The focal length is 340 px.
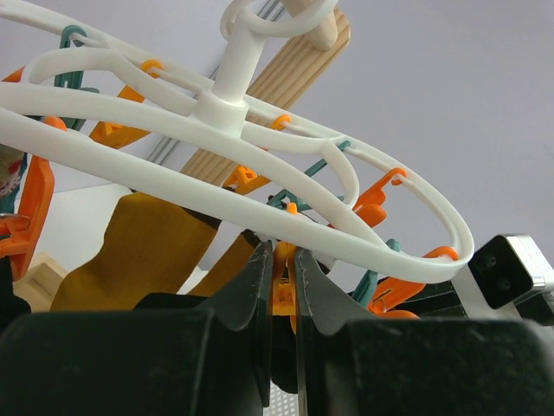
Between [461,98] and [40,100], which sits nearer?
[40,100]

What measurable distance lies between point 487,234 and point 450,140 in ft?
0.703

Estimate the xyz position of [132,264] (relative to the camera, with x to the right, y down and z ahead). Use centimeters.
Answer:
(-7.6, 2.9, 17.1)

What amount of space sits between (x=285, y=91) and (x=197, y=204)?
0.893ft

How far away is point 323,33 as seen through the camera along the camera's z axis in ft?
0.994

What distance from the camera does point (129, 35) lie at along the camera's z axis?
522 millimetres

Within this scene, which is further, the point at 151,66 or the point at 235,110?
the point at 151,66

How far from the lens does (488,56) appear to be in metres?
0.651

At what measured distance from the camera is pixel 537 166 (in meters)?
0.665

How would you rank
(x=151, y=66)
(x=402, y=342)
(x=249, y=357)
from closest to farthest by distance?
(x=402, y=342)
(x=249, y=357)
(x=151, y=66)

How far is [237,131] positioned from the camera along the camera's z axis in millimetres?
158

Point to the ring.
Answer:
(260, 201)

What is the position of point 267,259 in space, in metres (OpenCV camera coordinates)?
(-0.005, 0.018, 0.123)

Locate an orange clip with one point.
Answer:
(284, 290)

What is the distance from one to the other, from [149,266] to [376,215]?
130mm

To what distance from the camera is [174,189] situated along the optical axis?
0.109 m

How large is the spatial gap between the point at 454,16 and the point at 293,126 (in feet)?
2.085

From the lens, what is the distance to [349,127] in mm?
745

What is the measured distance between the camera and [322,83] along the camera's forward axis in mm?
742
